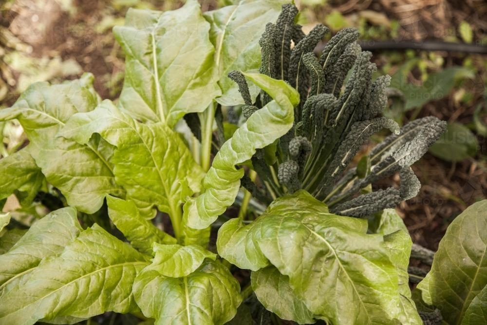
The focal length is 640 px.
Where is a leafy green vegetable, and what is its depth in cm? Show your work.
Pixel: (243, 151)
Edges: (192, 227), (287, 84)
Apparent span = √((287 - 192)² + (227 - 84)²) = 172 px
Actual span ≈ 26.4 cm
Distance = focal length · actual span / apparent span = 640 · 26.4 / 172 = 98.2 cm
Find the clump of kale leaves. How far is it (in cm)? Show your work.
Pixel: (332, 124)
Edges: (271, 23), (382, 209)
Apparent span = √((382 - 271)² + (209 - 23)²) = 217 px
Actual span ≈ 36.8 cm
Distance = focal length · actual span / apparent span = 640 · 36.8 / 217 = 108.5 cm
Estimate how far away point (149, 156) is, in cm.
116.1
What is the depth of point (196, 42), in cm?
125.5
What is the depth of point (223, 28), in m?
1.29
